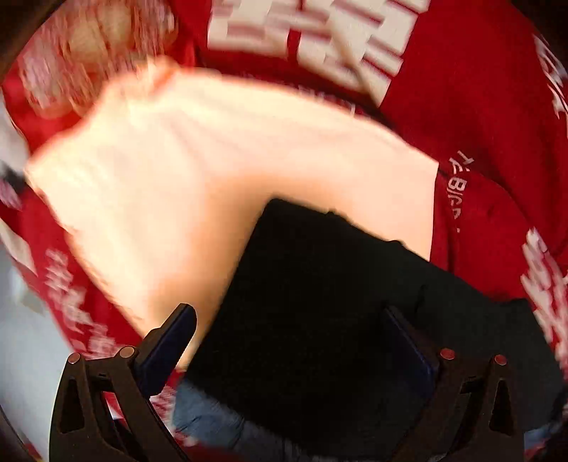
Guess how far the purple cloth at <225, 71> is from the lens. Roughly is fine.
I can't find the purple cloth in this picture.
How far does the surface at <298, 301> lie from the point of view of this shot? Roughly is fine.
11 cm
Would the surface at <384, 376> be farther from the viewpoint than the surface at <295, 102>? Answer yes or no.
no
Given the surface at <157, 257> and the pale cream cloth at <195, 170>, return the one farther from the camera.
the pale cream cloth at <195, 170>
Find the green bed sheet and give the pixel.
The camera can't see the green bed sheet from here.
